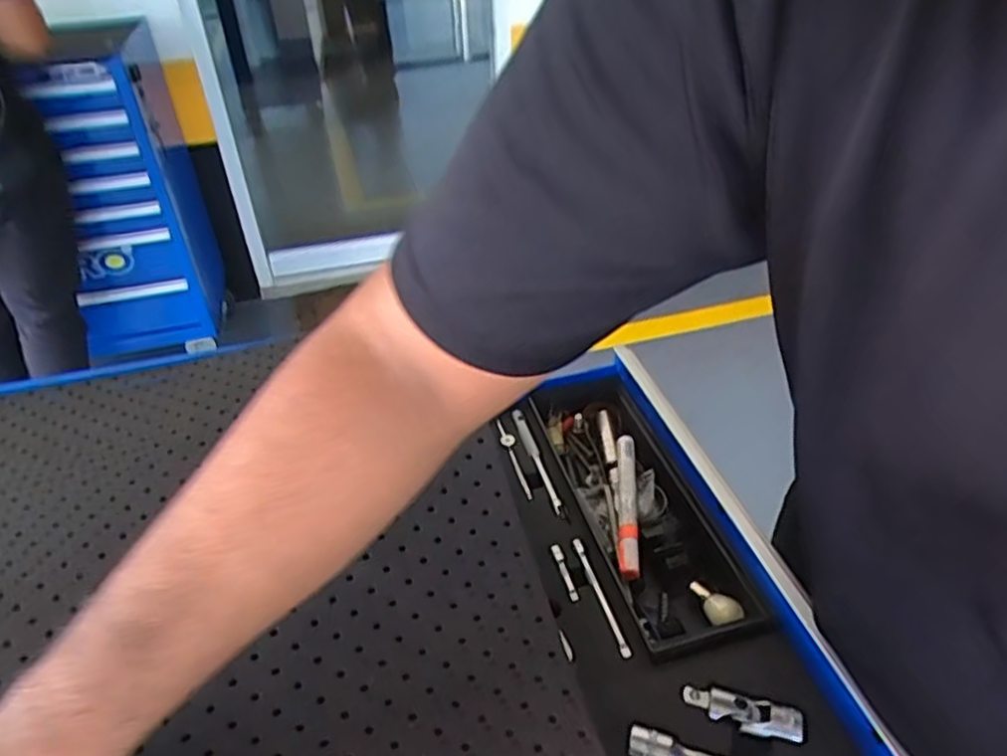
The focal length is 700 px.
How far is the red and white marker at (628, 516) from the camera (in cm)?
57.2
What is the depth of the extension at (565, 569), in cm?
51.9
